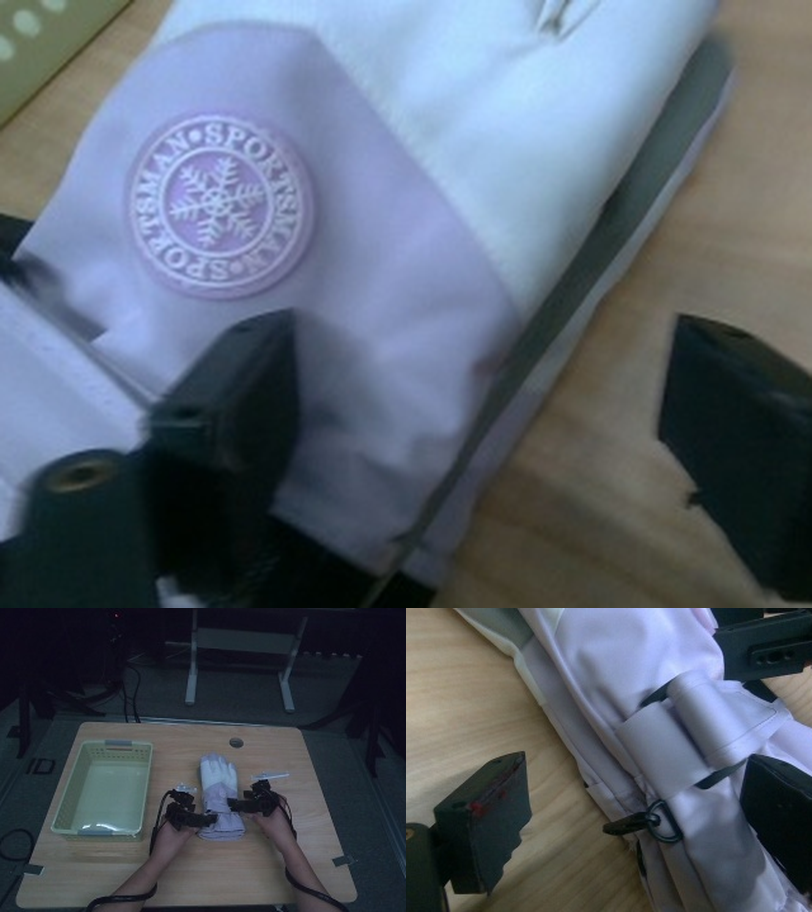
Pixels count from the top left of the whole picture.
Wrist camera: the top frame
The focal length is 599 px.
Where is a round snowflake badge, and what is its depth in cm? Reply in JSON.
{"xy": [220, 206], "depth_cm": 10.4}
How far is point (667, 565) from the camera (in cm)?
11.5
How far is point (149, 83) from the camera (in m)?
0.109
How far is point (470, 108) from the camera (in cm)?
10.8
